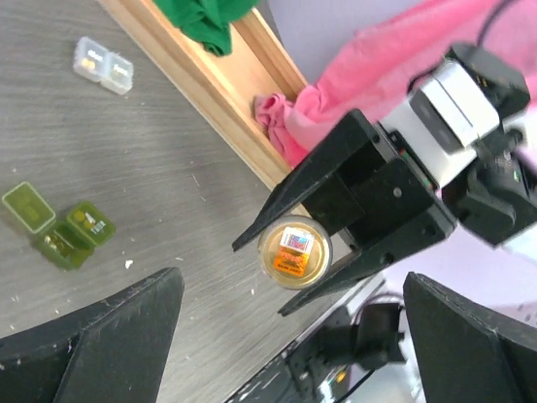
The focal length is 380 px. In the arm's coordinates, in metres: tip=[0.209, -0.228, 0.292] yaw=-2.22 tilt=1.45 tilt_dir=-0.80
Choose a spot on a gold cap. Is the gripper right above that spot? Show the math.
Gold cap: pixel (293, 245)
Where the gripper would land: (23, 356)
Error right in the image ≈ 0.044 m
Error up in the image ≈ 0.042 m
Image right, in the arm's axes = (cos(yaw), sin(yaw)) = (cos(-2.22), sin(-2.22)) = (-0.605, -0.797)
Image up, in the arm's axes = (-sin(yaw), cos(yaw)) = (0.797, -0.605)
Move = error right × image right + error up × image up = 0.044 × (-0.605, -0.797) + 0.042 × (0.797, -0.605) = (0.007, -0.060) m
Goal = tip + move = (0.209, -0.228) + (0.007, -0.060) = (0.216, -0.288) m
Distance to move = √(0.007² + (-0.060)²) = 0.060 m
Lined up (within 0.02 m)? 0.060 ≥ 0.02, so no
